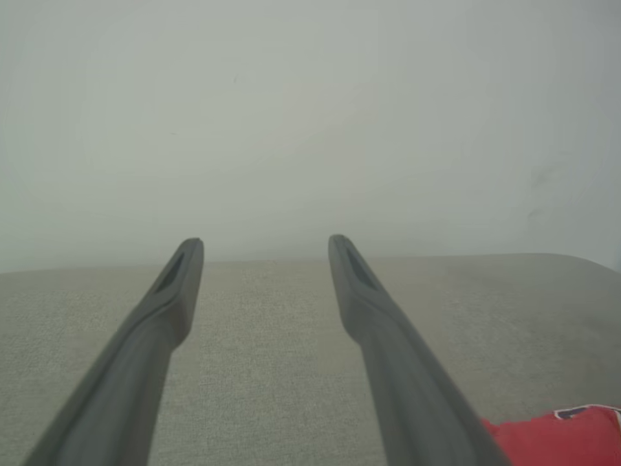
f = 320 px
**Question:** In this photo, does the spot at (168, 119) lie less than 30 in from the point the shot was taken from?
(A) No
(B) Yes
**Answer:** (B)

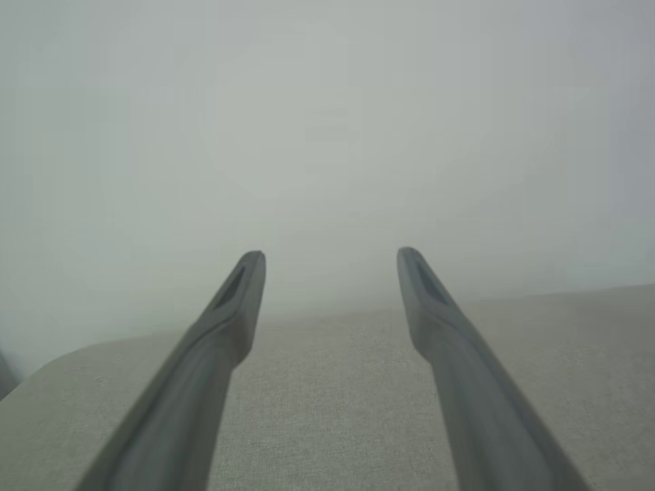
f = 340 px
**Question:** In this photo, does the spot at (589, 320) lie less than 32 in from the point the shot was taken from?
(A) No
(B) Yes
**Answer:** (B)

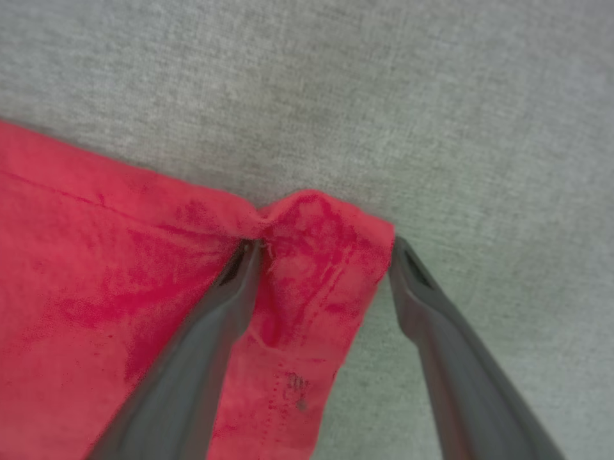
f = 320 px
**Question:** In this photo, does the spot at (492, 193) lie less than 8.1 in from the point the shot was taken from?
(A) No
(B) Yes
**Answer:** (B)

